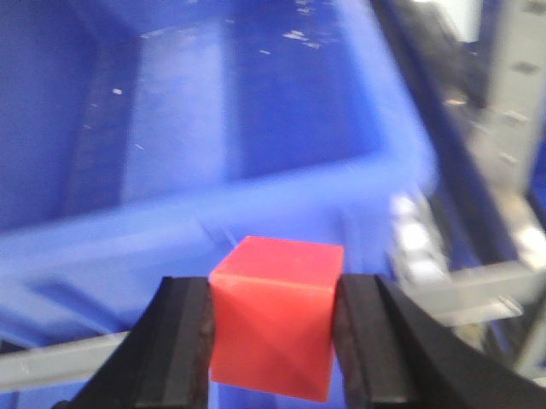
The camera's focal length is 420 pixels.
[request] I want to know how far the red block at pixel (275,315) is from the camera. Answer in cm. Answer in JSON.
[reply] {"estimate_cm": 10.5}
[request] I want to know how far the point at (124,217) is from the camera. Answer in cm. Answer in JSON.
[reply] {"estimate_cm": 22.0}
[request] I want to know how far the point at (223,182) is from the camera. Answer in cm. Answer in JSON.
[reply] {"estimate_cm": 43.2}
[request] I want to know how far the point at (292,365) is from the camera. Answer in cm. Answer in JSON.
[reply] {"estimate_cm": 10.9}
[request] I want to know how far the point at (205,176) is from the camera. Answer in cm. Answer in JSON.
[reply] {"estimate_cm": 44.2}
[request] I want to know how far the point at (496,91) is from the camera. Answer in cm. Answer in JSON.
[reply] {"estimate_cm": 36.0}
